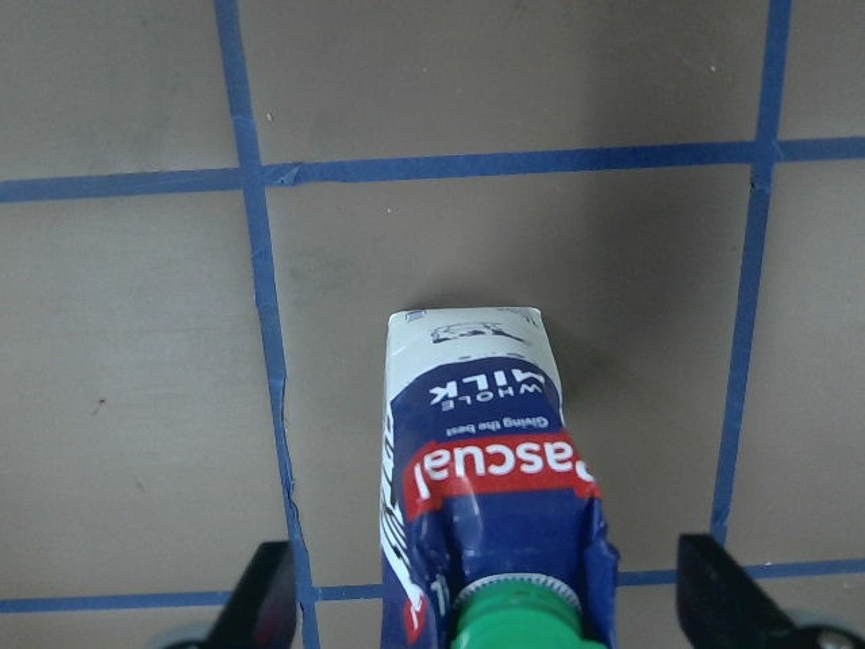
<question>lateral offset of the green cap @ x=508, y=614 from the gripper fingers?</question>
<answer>0.4 cm to the right</answer>
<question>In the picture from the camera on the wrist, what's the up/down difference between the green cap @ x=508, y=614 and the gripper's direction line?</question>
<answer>0.2 cm down</answer>
